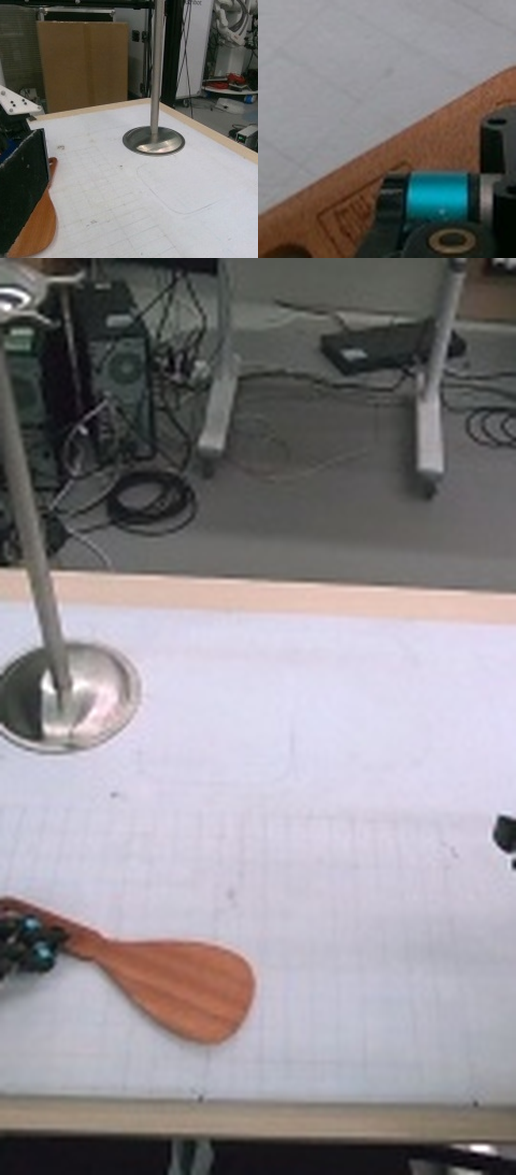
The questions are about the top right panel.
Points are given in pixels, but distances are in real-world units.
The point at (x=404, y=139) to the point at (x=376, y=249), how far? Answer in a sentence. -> The point at (x=404, y=139) and the point at (x=376, y=249) sit about 0.040 metres from each other.
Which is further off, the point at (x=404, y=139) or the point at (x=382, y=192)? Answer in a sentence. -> In terms of distance to the camera, between the point at (x=404, y=139) and the point at (x=382, y=192) the larger belongs to the point at (x=404, y=139).
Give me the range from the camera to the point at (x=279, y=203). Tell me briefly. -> The point at (x=279, y=203) is at a depth of 0.116 metres.
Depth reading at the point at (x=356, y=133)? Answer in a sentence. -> As far as I can tell, the point at (x=356, y=133) is 0.124 metres from the camera.
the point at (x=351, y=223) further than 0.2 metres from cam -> no
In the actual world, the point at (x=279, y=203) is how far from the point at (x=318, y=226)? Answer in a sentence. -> The point at (x=279, y=203) and the point at (x=318, y=226) sit about 0.021 metres from each other.
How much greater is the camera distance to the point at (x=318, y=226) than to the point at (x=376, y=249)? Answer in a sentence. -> Seen from the camera, the point at (x=318, y=226) lies further off than the point at (x=376, y=249) by about 0.024 metres.
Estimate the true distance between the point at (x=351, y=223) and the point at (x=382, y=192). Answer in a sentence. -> The estimated distance from the point at (x=382, y=192) to the point at (x=351, y=223) is 0.019 metres.
